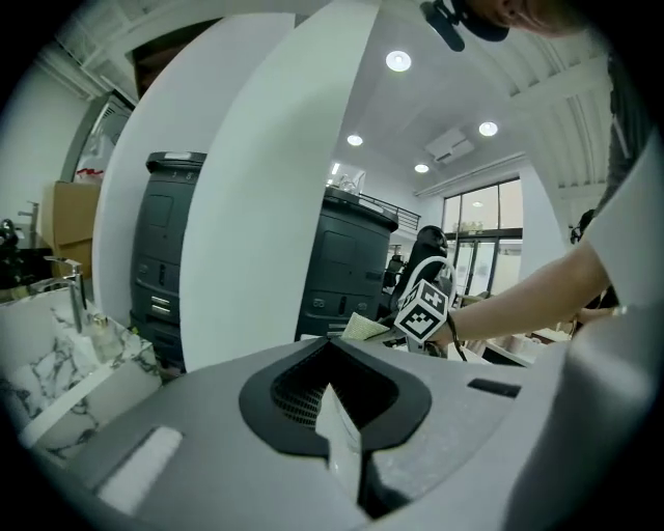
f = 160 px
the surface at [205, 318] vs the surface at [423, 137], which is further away the surface at [423, 137]
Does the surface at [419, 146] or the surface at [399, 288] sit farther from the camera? the surface at [419, 146]
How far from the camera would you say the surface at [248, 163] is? ~21.0 cm
